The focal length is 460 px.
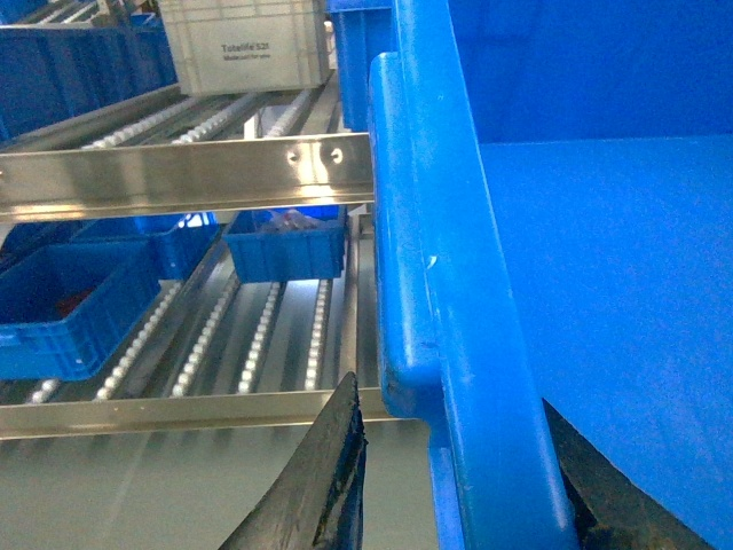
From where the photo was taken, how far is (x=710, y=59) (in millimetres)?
261

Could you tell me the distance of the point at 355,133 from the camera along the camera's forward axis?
614mm

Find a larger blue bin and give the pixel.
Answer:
(69,304)

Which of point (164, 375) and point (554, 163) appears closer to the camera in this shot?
point (554, 163)

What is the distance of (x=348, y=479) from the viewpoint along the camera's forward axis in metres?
0.073

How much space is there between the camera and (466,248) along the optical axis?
3.31 inches

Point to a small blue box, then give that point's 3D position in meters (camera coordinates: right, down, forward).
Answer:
(286, 243), at (-0.253, -0.118, 1.308)

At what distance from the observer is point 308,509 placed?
66mm

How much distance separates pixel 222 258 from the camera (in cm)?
147.5

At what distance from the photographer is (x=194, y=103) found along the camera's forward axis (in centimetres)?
112.5

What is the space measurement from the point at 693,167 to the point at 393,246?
0.988ft

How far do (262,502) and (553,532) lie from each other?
0.043m

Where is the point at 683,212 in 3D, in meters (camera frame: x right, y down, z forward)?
(0.191, -0.045, 0.286)

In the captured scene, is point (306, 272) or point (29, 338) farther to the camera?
point (306, 272)

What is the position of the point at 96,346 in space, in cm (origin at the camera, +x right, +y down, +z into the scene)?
(-66.7, 14.7, 109.8)

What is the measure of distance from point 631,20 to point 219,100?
1119 millimetres

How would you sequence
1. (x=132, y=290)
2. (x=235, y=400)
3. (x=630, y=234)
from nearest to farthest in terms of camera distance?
(x=630, y=234) < (x=235, y=400) < (x=132, y=290)

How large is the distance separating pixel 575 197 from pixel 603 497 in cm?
25.9

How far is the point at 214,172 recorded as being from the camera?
0.649 metres
